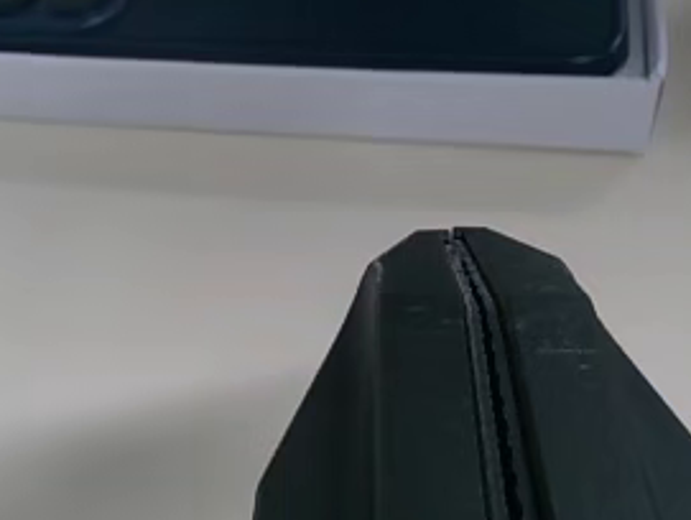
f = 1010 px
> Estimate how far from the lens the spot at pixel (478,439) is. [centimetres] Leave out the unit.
6.7
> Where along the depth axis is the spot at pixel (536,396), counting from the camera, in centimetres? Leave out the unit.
6.9
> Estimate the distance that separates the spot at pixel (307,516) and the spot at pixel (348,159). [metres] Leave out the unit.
0.140
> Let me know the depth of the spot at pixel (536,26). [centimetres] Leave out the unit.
20.1
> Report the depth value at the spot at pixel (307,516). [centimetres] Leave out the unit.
6.5
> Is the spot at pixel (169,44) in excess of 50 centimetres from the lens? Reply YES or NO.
NO
